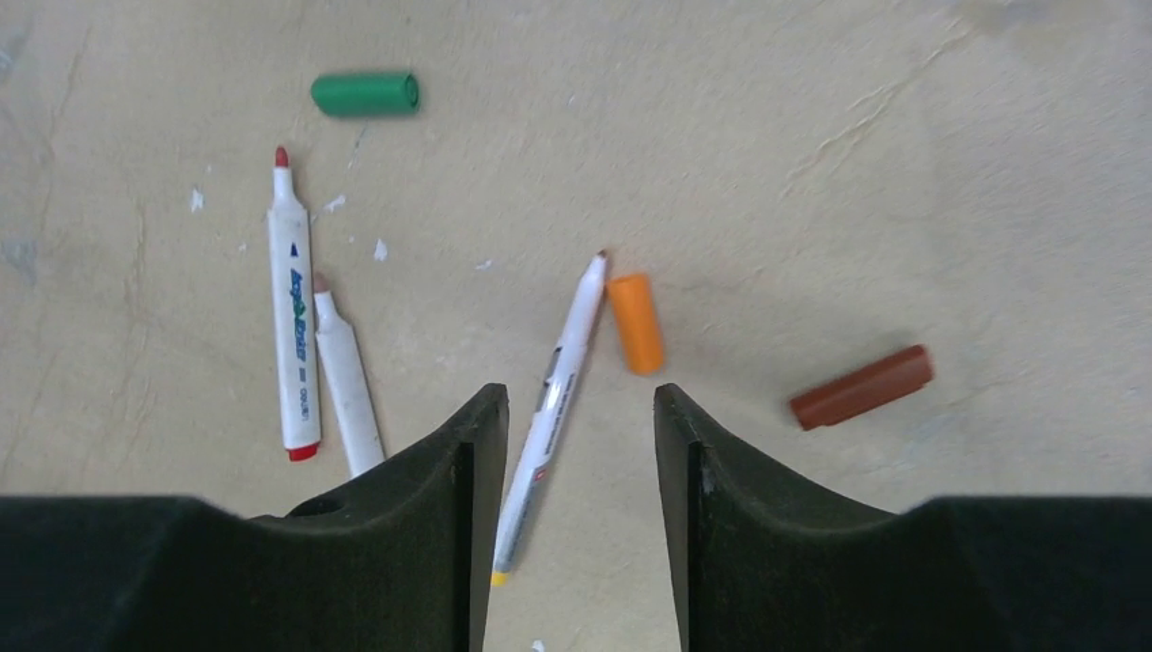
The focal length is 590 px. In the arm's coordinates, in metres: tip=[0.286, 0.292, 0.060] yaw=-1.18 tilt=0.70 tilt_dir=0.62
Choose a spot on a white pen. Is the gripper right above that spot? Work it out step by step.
White pen: at (569, 352)
Where the gripper would land: (609, 351)
Error right in the image: about -0.012 m
Error up in the image: about 0.000 m
Image right, in the arm's axes = (cos(yaw), sin(yaw)) = (cos(-1.18), sin(-1.18)) = (0.381, -0.925)
Image up, in the arm's axes = (-sin(yaw), cos(yaw)) = (0.925, 0.381)
Move = error right * image right + error up * image up = -0.012 * (0.381, -0.925) + 0.000 * (0.925, 0.381) = (-0.005, 0.011) m
Goal = tip + move = (0.286, 0.292) + (-0.005, 0.011) = (0.281, 0.303) m
Length of the move = sqrt((-0.005)^2 + 0.011^2) = 0.012 m
Lined up (within 0.02 m)? 0.012 < 0.02, so yes
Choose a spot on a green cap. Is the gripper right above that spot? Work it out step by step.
Green cap: at (349, 94)
Where the gripper would land: (609, 351)
Error right in the image: about -0.079 m
Error up in the image: about 0.080 m
Image right, in the arm's axes = (cos(yaw), sin(yaw)) = (cos(-1.18), sin(-1.18)) = (0.381, -0.925)
Image up, in the arm's axes = (-sin(yaw), cos(yaw)) = (0.925, 0.381)
Move = error right * image right + error up * image up = -0.079 * (0.381, -0.925) + 0.080 * (0.925, 0.381) = (0.044, 0.104) m
Goal = tip + move = (0.286, 0.292) + (0.044, 0.104) = (0.330, 0.396) m
Length of the move = sqrt(0.044^2 + 0.104^2) = 0.113 m
Lined up (within 0.02 m)? 0.113 >= 0.02, so no
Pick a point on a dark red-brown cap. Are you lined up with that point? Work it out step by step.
Dark red-brown cap: at (894, 376)
Where the gripper would land: (609, 351)
Error right in the image: about 0.087 m
Error up in the image: about -0.002 m
Image right, in the arm's axes = (cos(yaw), sin(yaw)) = (cos(-1.18), sin(-1.18)) = (0.381, -0.925)
Image up, in the arm's axes = (-sin(yaw), cos(yaw)) = (0.925, 0.381)
Move = error right * image right + error up * image up = 0.087 * (0.381, -0.925) + (-0.002) * (0.925, 0.381) = (0.031, -0.081) m
Goal = tip + move = (0.286, 0.292) + (0.031, -0.081) = (0.317, 0.211) m
Length of the move = sqrt(0.031^2 + (-0.081)^2) = 0.087 m
Lined up (within 0.02 m)? 0.087 >= 0.02, so no
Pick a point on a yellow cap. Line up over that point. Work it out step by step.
Yellow cap: at (629, 288)
Where the gripper would land: (609, 351)
Error right in the image: about 0.008 m
Error up in the image: about 0.022 m
Image right, in the arm's axes = (cos(yaw), sin(yaw)) = (cos(-1.18), sin(-1.18)) = (0.381, -0.925)
Image up, in the arm's axes = (-sin(yaw), cos(yaw)) = (0.925, 0.381)
Move = error right * image right + error up * image up = 0.008 * (0.381, -0.925) + 0.022 * (0.925, 0.381) = (0.023, 0.001) m
Goal = tip + move = (0.286, 0.292) + (0.023, 0.001) = (0.309, 0.293) m
Length of the move = sqrt(0.023^2 + 0.001^2) = 0.023 m
Already lined up (within 0.02 m)? 0.023 >= 0.02, so no
